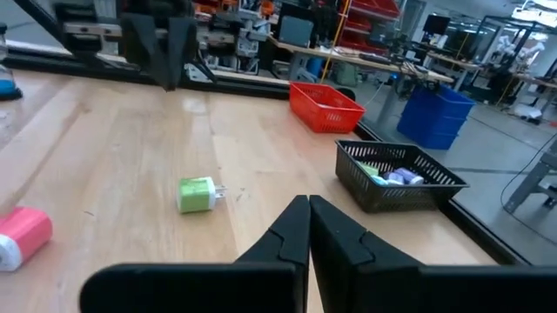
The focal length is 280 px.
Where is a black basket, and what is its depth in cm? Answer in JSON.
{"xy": [387, 156], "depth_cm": 44.0}
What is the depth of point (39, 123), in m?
0.37
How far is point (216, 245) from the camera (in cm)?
26.1
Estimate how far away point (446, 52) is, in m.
3.79
